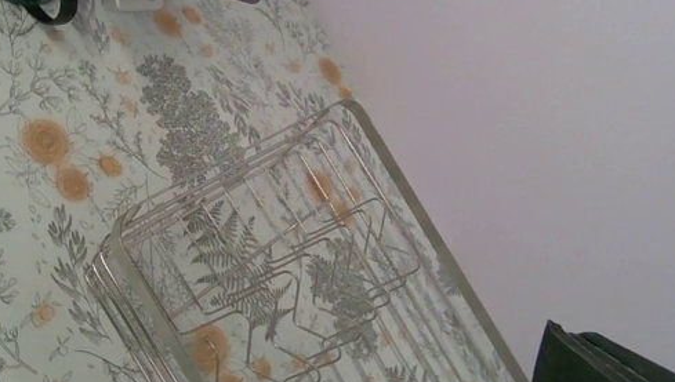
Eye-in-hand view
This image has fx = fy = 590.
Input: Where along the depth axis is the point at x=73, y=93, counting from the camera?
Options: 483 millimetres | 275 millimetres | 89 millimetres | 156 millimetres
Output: 483 millimetres
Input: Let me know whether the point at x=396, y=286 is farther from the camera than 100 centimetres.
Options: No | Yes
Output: No
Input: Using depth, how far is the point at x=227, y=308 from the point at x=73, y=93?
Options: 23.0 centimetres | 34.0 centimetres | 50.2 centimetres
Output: 23.0 centimetres
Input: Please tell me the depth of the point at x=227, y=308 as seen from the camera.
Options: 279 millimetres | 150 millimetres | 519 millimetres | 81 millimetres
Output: 519 millimetres
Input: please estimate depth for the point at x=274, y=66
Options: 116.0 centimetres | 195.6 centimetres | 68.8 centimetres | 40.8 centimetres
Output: 68.8 centimetres
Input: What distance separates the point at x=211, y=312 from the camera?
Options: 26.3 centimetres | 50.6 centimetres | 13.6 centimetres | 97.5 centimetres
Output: 50.6 centimetres
